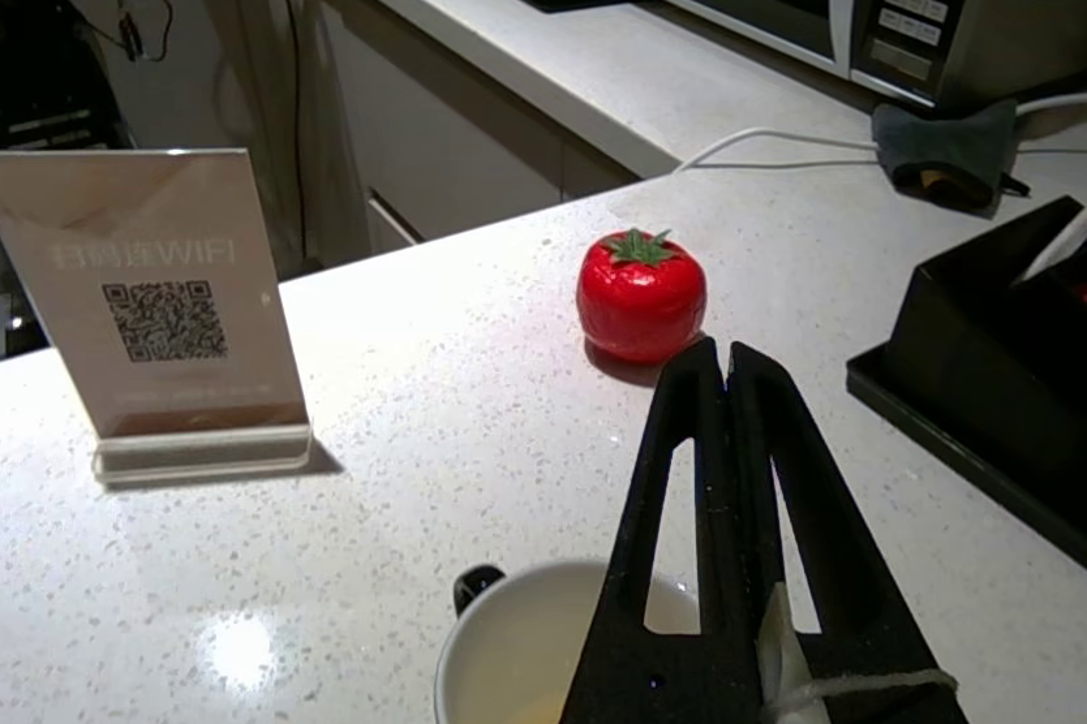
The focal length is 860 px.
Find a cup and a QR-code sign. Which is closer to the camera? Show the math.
Cup: at (512, 647), depth ≈ 28.4 cm
QR-code sign: at (164, 315), depth ≈ 38.3 cm
Compare the depths: 28.4 < 38.3
Closer: cup
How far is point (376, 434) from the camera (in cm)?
45.3
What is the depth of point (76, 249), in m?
0.354
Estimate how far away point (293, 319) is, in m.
0.517
